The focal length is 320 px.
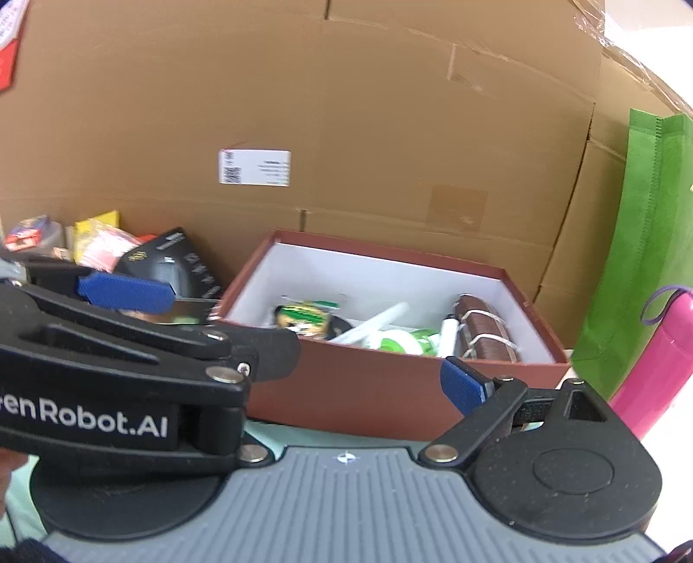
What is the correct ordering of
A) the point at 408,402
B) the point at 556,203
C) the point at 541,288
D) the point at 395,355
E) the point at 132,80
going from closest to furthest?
the point at 395,355
the point at 408,402
the point at 132,80
the point at 556,203
the point at 541,288

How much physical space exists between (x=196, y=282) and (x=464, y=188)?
318mm

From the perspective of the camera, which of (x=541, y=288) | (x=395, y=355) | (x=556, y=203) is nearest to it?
(x=395, y=355)

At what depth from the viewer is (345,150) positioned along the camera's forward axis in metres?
0.316

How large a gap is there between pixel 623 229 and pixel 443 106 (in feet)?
0.862

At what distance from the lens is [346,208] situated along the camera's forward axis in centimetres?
35.0

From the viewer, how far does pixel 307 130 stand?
304 mm

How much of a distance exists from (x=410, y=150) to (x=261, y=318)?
23.6cm

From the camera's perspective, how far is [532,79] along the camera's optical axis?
0.262 metres

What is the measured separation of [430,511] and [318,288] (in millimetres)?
356

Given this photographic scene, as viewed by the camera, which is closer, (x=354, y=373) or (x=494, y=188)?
(x=354, y=373)

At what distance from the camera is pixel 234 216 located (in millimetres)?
352

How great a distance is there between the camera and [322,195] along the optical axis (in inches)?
13.47

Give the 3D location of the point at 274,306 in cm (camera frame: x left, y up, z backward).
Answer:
(8.9, -2.4, -37.4)

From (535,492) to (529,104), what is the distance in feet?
1.241

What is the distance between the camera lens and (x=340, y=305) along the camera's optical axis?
40.2 centimetres

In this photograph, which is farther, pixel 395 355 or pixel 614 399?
pixel 614 399

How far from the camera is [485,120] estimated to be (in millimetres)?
294

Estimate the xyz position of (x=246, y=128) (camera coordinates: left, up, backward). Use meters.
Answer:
(0.110, 0.167, -0.300)

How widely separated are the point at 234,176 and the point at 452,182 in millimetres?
242

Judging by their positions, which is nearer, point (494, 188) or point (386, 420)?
point (386, 420)

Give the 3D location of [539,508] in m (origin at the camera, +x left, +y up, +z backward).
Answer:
(-0.031, -0.037, -0.037)

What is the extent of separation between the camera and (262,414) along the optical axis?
25.0cm
